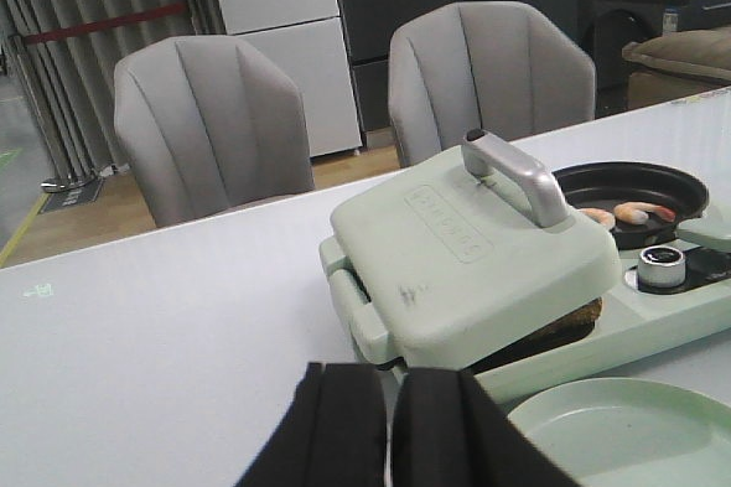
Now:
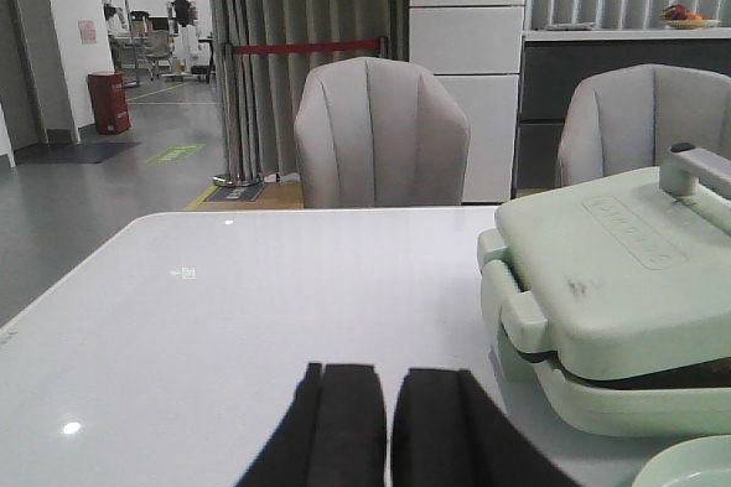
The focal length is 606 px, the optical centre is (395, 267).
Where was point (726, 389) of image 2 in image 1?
[543, 353]
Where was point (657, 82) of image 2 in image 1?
[464, 20]
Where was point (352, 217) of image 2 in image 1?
[198, 230]
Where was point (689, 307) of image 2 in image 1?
[498, 297]
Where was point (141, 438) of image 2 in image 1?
out of view
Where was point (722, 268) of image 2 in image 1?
[520, 251]
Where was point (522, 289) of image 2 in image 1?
[366, 297]
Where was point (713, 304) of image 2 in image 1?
[516, 289]
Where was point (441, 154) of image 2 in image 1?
[279, 124]
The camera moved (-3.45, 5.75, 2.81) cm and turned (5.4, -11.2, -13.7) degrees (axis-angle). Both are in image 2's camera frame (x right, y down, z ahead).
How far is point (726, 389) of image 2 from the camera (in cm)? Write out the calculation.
Same point in image 1: (543, 353)
Lens distortion: small
Without the rotation = (543, 353) rotated by (-5.4, 11.2, 13.7) degrees = (645, 471)
Parallax in y = 471 - 389 = 82 px
Pixels from centre = 471 - 267 = 204 px
Depth = (focal length * move down - pixels from centre * move ahead) / parallax = (606 * 5.75 - 204 * 2.81) / 82 = (3484.5 - 573.24) / 82 = 2911.26 / 82 = 35.5 cm
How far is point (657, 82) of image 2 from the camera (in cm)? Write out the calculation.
Same point in image 1: (464, 20)
Lens distortion: small
Without the rotation = (464, 20) rotated by (-5.4, 11.2, 13.7) degrees = (635, 111)
Parallax in y = 111 - 82 = 29 px
Pixels from centre = 111 - 267 = -156 px
Depth = (focal length * move down - pixels from centre * move ahead) / parallax = (606 * 5.75 - (-156) * 2.81) / 29 = (3484.5 - (-438.36)) / 29 = 3922.86 / 29 = 135.3 cm
